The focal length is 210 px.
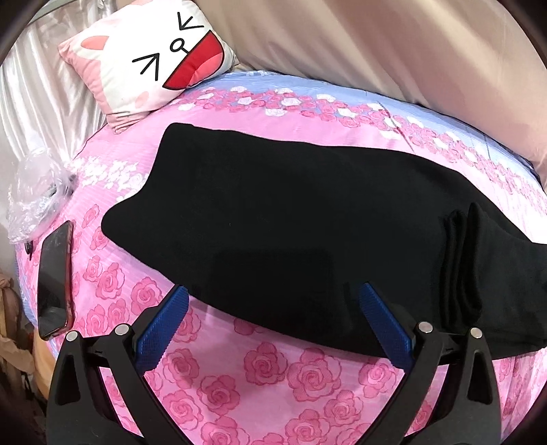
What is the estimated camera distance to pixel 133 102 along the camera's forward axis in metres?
0.33

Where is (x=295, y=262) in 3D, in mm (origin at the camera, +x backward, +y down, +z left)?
(-149, 28, -17)

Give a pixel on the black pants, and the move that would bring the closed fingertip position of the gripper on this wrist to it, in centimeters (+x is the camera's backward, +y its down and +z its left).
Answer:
[291, 233], offset (-3.0, -2.7, -1.4)

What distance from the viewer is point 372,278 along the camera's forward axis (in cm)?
14.0

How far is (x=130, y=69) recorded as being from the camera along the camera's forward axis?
270mm

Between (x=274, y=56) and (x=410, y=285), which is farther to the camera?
(x=274, y=56)

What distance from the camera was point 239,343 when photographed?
0.13 meters

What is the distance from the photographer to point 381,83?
346 mm

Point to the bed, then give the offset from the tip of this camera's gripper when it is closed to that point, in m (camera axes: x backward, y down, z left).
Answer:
(280,383), offset (0.019, 0.074, -0.006)

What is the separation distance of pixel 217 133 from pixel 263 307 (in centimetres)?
18.2

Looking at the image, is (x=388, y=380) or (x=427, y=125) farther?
(x=427, y=125)

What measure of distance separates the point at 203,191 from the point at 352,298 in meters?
0.15

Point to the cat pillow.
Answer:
(154,58)

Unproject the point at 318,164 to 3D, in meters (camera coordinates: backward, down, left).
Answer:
(-0.192, -0.056, -0.044)

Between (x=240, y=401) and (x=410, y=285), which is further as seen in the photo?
(x=410, y=285)

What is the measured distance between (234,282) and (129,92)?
17.71 inches

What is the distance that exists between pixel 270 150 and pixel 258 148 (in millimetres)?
13

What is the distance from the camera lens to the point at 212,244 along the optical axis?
157mm

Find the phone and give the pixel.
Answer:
(55,277)

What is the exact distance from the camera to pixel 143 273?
160 mm

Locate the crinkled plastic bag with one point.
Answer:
(34,195)

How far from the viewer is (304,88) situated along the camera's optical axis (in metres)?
0.39
